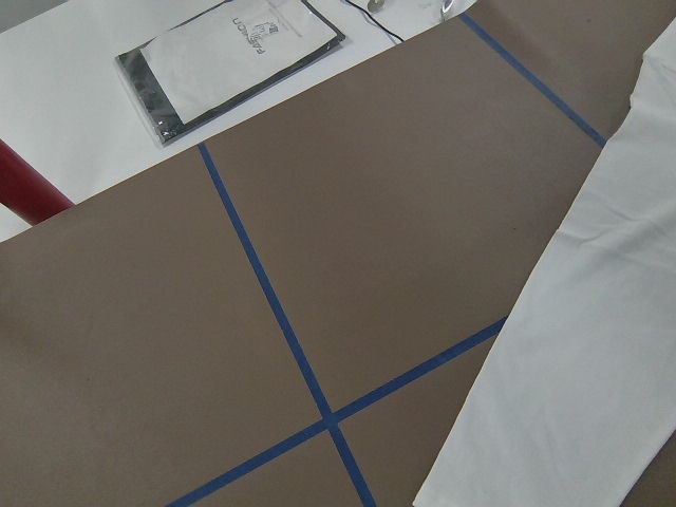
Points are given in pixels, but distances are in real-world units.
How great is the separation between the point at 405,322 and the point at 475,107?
0.29 metres

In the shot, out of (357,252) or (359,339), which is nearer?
(359,339)

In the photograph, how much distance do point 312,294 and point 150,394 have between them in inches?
7.51

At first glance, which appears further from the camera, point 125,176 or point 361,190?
point 125,176

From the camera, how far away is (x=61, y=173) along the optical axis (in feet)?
2.67

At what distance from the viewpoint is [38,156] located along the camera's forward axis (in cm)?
84.3

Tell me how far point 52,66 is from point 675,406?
1.12m

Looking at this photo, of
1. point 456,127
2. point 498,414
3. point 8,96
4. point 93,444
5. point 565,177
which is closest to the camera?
point 498,414

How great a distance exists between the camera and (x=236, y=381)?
0.49 m

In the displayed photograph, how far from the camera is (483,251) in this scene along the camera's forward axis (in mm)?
507

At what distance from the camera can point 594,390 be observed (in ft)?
1.40

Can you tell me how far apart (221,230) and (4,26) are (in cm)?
89.2

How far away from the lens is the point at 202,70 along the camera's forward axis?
0.88 meters

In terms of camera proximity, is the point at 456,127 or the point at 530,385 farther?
the point at 456,127

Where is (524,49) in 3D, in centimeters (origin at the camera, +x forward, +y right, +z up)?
(63.0, 23.9, 26.6)

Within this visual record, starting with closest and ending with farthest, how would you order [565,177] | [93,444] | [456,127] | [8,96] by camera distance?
1. [93,444]
2. [565,177]
3. [456,127]
4. [8,96]

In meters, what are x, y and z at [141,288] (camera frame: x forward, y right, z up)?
(0.555, -0.223, -0.037)

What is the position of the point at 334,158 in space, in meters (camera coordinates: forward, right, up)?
(0.597, -0.005, 0.118)

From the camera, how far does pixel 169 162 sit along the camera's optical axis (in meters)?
0.64

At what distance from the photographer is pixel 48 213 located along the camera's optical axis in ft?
2.33

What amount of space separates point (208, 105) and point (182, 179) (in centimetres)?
26.3

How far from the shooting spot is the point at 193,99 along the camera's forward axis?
0.84 m

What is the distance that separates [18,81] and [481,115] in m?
0.89
